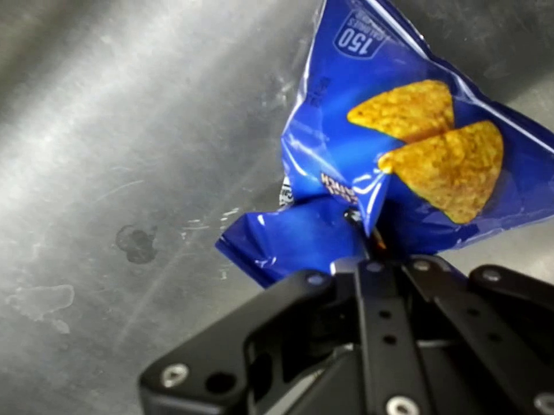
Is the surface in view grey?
Yes, the surface is grey and looks like metal.
Which is farther away in this picture, the surface at x=281, y=346 or the surface at x=15, y=334?
The surface at x=15, y=334
How much distance lies between the surface at x=475, y=330 and the surface at x=15, y=334, point to point?
Approx. 25.4 cm
what is distance of the crumpled blue chip bag at x=340, y=132 to the camera
Approx. 14.0 cm
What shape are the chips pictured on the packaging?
They are roughly triangular with rounded corners.
Quick check: how far is the crumpled blue chip bag at x=340, y=132 from the surface at x=232, y=124?
Approx. 7.1 cm
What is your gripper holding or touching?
A blue chip bag
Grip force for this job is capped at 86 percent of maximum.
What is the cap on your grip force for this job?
86 percent of maximum
